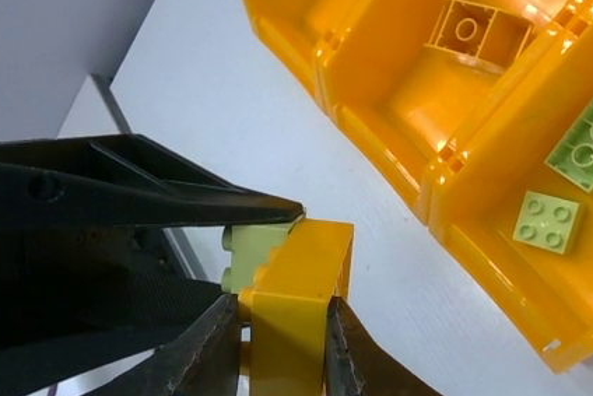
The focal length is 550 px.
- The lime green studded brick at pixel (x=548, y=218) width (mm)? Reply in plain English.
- The real-world width of the lime green studded brick at pixel (x=548, y=218) is close to 32 millimetres.
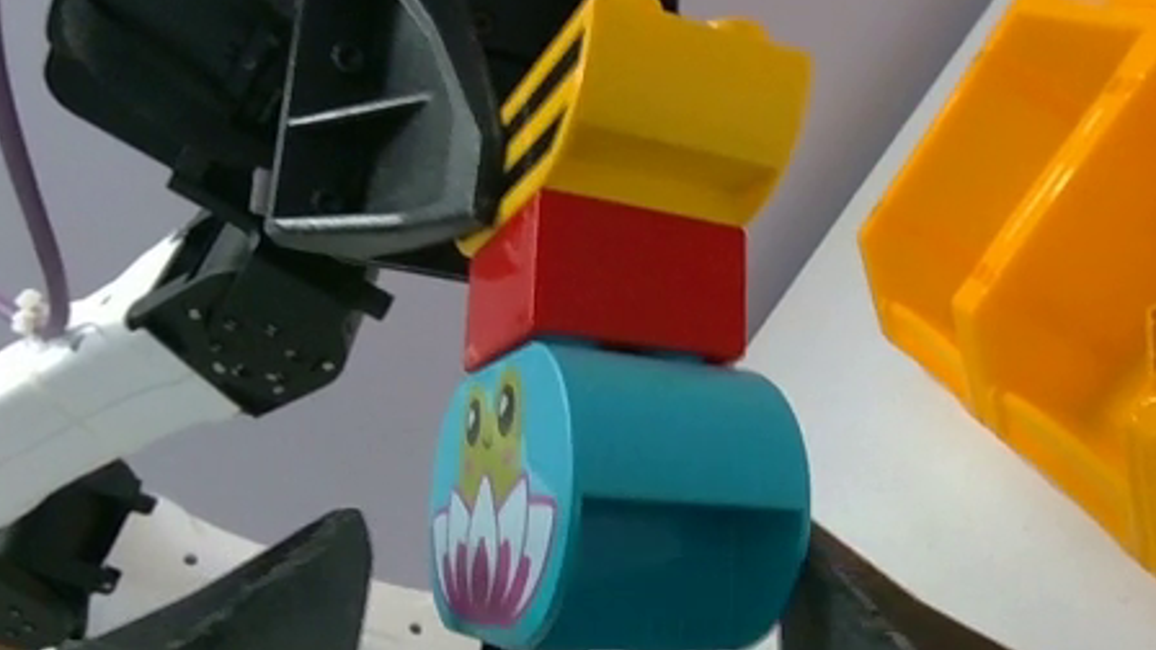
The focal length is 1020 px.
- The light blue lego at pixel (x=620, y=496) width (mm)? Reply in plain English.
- The real-world width of the light blue lego at pixel (x=620, y=496) is close to 35 millimetres.
